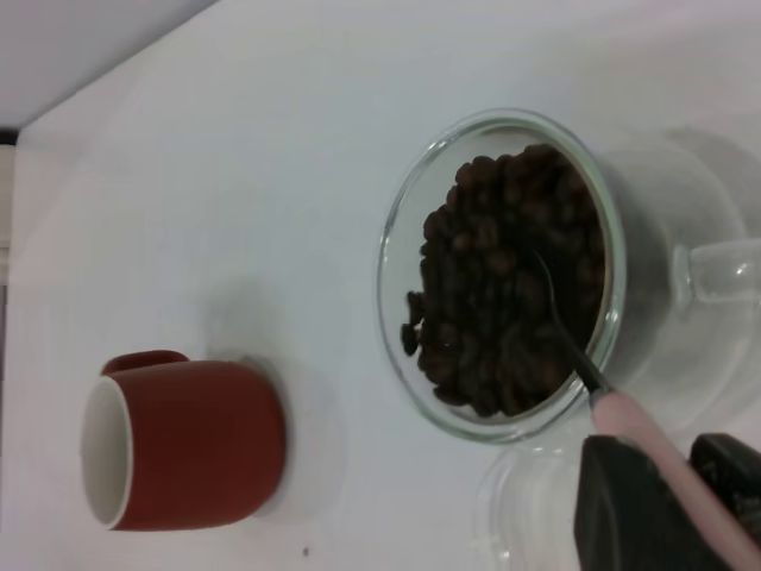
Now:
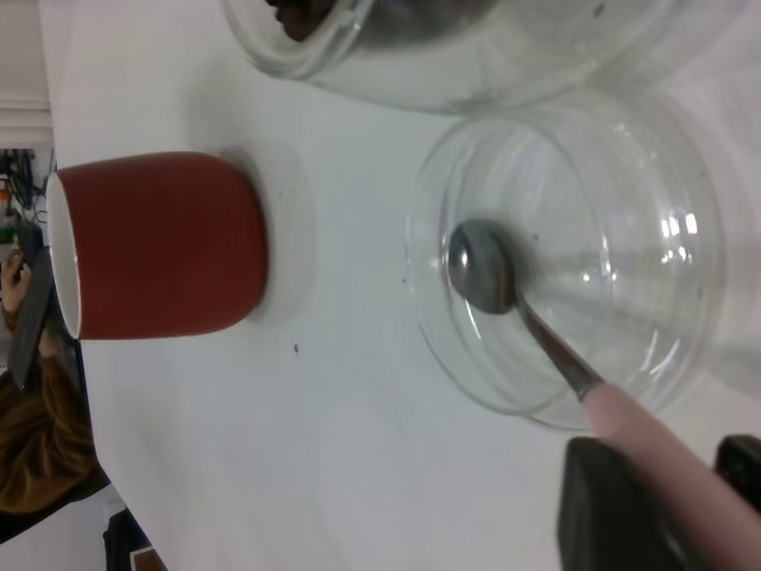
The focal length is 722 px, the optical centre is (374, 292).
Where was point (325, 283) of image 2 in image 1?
[349, 496]
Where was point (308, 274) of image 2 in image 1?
[330, 483]
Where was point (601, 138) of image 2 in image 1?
hidden
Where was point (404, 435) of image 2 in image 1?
out of view
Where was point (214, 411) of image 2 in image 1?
out of view
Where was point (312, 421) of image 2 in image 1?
out of view
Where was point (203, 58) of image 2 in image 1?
[236, 274]
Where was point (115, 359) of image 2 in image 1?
[52, 511]
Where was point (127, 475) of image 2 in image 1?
out of view
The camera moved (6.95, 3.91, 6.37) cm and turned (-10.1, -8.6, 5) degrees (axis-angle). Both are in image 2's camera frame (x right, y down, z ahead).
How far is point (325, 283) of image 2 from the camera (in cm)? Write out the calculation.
In image 1: (349, 496)
Lens distortion: small
Without the rotation = (349, 496) rotated by (10.1, 8.6, -5) degrees = (469, 361)
Parallax in x = 469 − 325 = 144 px
Pixels from centre = 469 − 374 = 95 px
Depth = (focal length × move right − pixels from centre × move ahead) / parallax = (722 × 6.95 − 95 × 6.37) / 144 = (5017.9 − 605.15) / 144 = 4412.75 / 144 = 30.6 cm
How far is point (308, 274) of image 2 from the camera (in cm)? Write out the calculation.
In image 1: (330, 483)
Lens distortion: small
Without the rotation = (330, 483) rotated by (10.1, 8.6, -5) degrees = (449, 350)
Parallax in x = 449 − 308 = 141 px
Pixels from centre = 449 − 374 = 75 px
Depth = (focal length × move right − pixels from centre × move ahead) / parallax = (722 × 6.95 − 75 × 6.37) / 141 = (5017.9 − 477.75) / 141 = 4540.15 / 141 = 32.2 cm
